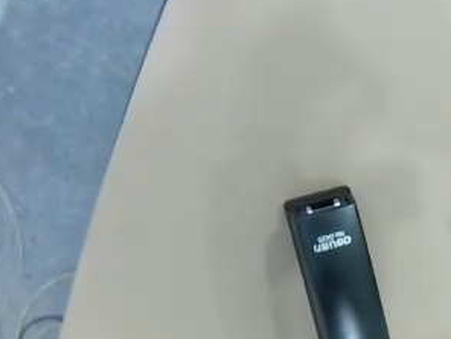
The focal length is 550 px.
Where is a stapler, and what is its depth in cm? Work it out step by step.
Pixel: (345, 319)
Edges: (316, 326), (382, 309)
Span in pixels = √((382 - 316)² + (326 - 309)²) = 68 px
Real span ≈ 3.0 cm
Distance from the camera = focal length × real span / span in pixels = 550 × 3.0 / 68 = 24.3 cm
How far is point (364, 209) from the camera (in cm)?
26.8
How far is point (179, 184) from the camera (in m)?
0.26
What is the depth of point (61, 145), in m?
1.12
